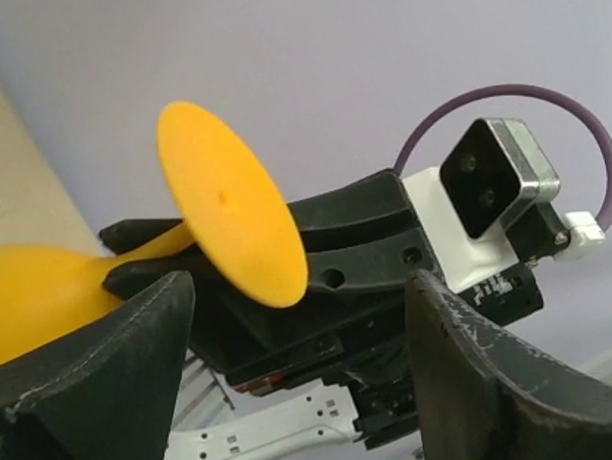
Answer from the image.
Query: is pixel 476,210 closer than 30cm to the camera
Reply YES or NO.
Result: YES
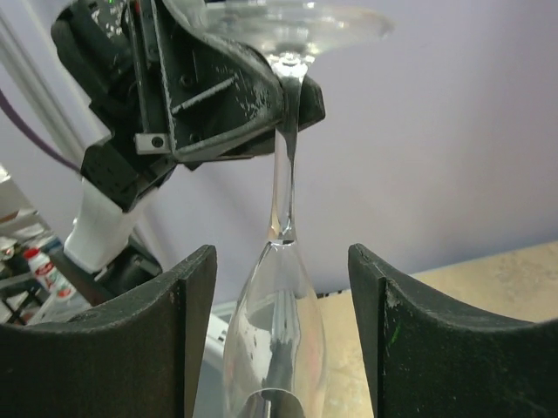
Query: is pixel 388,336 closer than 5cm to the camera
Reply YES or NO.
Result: NO
